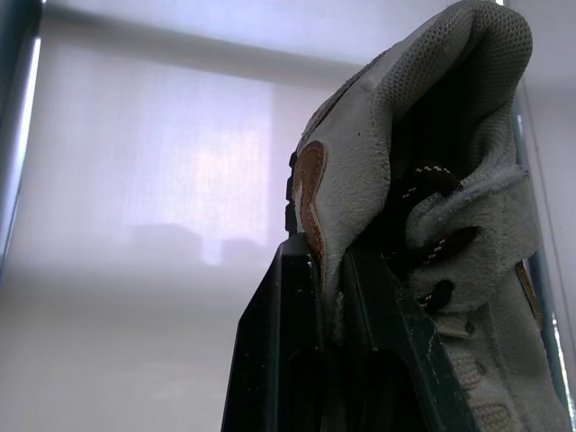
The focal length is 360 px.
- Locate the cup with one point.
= not in view
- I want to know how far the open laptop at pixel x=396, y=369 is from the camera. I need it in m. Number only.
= not found
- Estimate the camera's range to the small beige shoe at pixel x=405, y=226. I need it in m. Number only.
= 0.087
